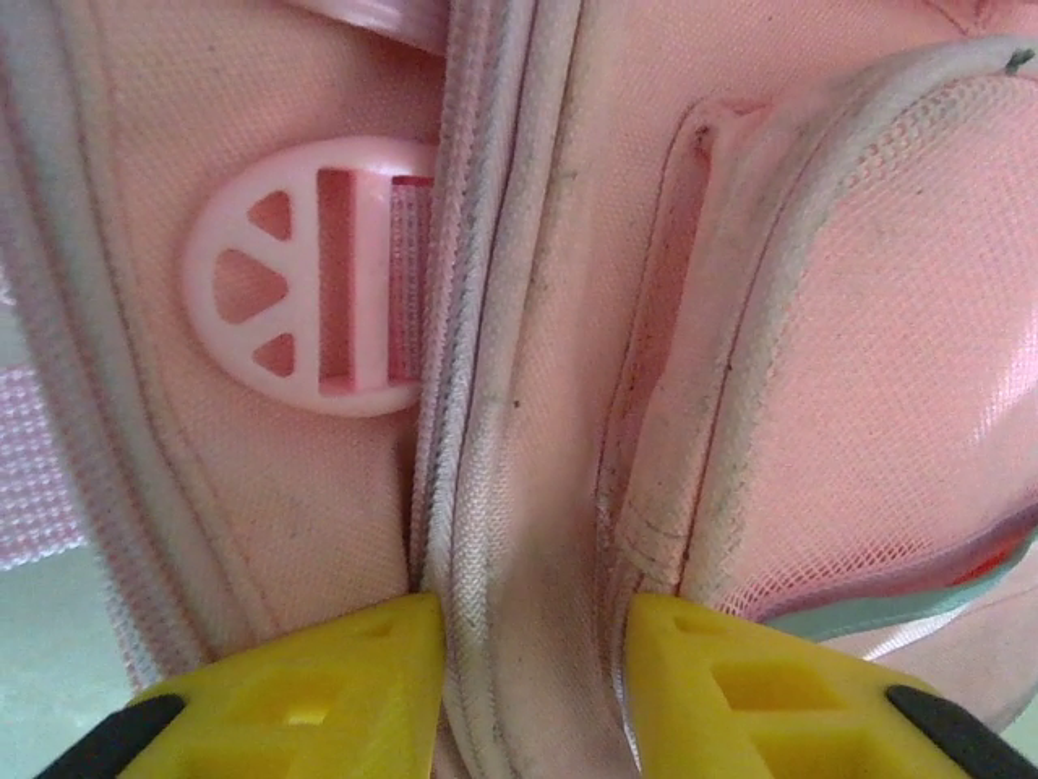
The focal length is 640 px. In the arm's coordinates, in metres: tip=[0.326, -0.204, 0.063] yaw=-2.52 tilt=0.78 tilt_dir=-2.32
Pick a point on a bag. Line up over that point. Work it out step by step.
Bag: at (536, 312)
Going straight down, the gripper lands at: (530, 626)
Offset right in the image ≈ 0.002 m
Offset up in the image ≈ 0.047 m
Image right, in the arm's axes = (cos(yaw), sin(yaw)) = (cos(-2.52), sin(-2.52)) = (-0.813, -0.582)
Image up, in the arm's axes = (-sin(yaw), cos(yaw)) = (0.582, -0.813)
Move = offset right · image right + offset up · image up = 0.002 · (-0.813, -0.582) + 0.047 · (0.582, -0.813) = (0.026, -0.039) m
New position = tip + move = (0.326, -0.204) + (0.026, -0.039) = (0.352, -0.243) m
Distance to move = √(0.026² + (-0.039)²) = 0.047 m
Lined up before the move (within 0.02 m)? 0.047 ≥ 0.02, so no
